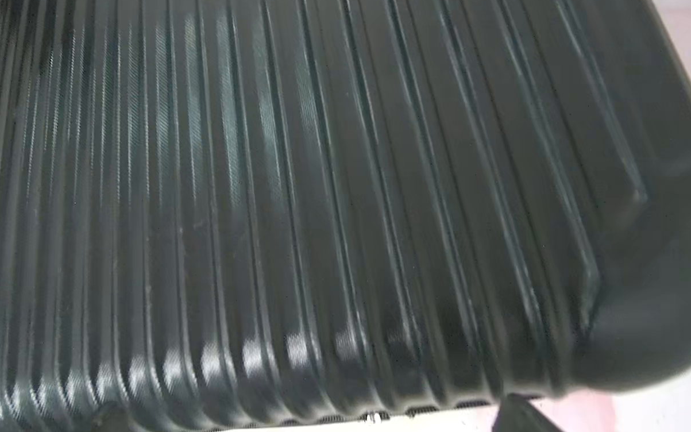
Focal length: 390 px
The distance between the lens and the point at column 172, row 158 is seven inches.
Measured in 3D, the distance from the point at column 107, row 42 to the point at column 158, row 419 is seven inches.
From the point at column 19, row 362 to the point at column 222, row 8 it is eight inches.
The distance between the camera and the point at column 19, row 362 comes out to seven inches.
The camera sees the point at column 158, row 419 at a depth of seven inches.
Judging by eye, the point at column 222, row 8 is seven inches from the camera.
From where the picture was taken, the point at column 142, row 233 is about seven inches away.
Judging by eye, the point at column 107, row 42 is eight inches from the camera.
